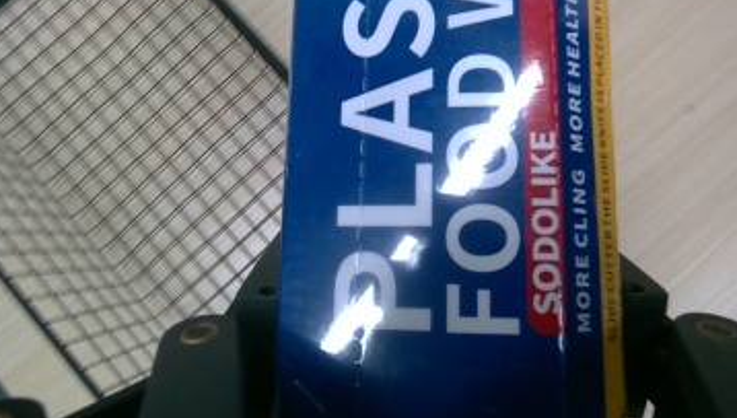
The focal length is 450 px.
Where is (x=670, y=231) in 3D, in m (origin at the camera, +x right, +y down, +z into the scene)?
(0.169, 0.013, 0.240)

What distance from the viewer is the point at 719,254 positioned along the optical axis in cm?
23.7

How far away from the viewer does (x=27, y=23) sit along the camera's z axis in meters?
0.280

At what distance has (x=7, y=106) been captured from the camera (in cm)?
27.8

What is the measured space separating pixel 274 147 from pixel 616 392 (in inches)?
8.90

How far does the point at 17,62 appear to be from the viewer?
279 mm

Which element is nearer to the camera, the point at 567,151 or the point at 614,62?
the point at 567,151

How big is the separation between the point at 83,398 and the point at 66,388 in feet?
0.038

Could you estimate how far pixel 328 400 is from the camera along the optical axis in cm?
6.9

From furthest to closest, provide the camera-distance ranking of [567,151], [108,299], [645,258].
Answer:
[108,299] > [645,258] > [567,151]

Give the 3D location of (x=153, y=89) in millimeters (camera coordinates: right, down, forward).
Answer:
(-126, -70, 270)

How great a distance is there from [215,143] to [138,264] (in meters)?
0.083

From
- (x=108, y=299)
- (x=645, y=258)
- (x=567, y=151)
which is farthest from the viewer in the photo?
(x=108, y=299)

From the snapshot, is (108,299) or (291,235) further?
(108,299)

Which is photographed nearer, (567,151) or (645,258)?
(567,151)

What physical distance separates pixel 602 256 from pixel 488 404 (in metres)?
0.028

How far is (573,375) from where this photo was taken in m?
0.064

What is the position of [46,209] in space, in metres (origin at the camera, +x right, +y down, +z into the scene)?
(-0.187, 0.000, 0.267)

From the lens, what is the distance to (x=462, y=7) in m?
0.074

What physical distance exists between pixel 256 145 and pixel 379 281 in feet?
0.685

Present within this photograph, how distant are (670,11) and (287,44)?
22.2cm

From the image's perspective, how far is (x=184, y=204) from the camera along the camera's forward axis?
10.43 inches

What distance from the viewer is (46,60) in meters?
0.277
